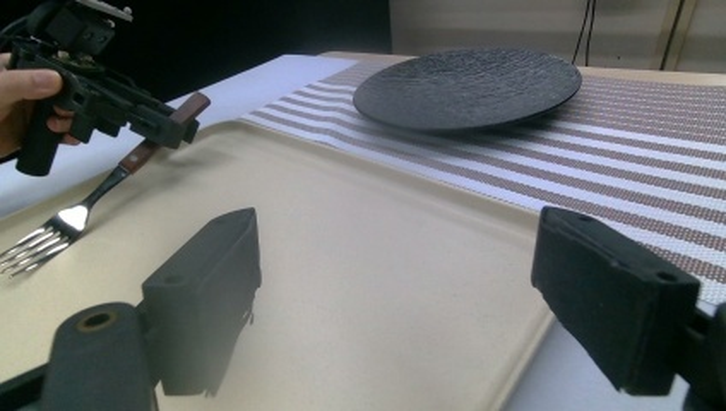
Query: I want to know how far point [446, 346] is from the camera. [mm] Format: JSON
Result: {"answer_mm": 158}
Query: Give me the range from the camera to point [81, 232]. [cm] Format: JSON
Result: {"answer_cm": 28}
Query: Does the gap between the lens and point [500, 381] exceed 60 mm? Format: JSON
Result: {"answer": true}
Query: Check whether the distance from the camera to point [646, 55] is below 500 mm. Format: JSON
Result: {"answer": false}
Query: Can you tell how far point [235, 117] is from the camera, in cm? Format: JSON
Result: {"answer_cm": 45}
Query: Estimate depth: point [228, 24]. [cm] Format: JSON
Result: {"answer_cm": 90}
